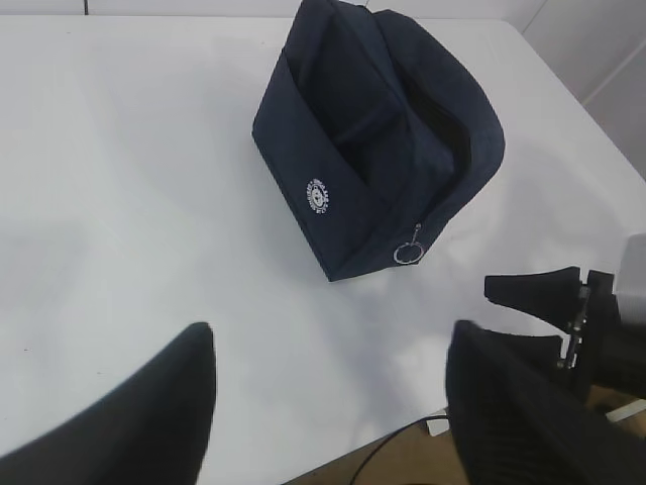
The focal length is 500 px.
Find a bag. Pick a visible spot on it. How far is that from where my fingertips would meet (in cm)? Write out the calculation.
Where the fingertips would meet: at (332, 357), depth: about 12.0 cm
Bag: at (378, 135), depth: about 40.4 cm
Forward = object depth - fingertip depth = 40.4 - 12.0 = 28.4 cm
Right of the fingertips: about 4.2 cm
Down from the fingertips: about -10.5 cm
Straight-line distance = sqrt(forward^2 + right^2 + down^2) = sqrt(28.4^2 + 4.2^2 + (-10.5)^2) = 30.6 cm
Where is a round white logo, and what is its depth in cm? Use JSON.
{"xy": [317, 192], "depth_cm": 48.0}
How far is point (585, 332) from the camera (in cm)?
32.8
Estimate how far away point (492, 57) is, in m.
0.854
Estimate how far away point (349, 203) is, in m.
0.444
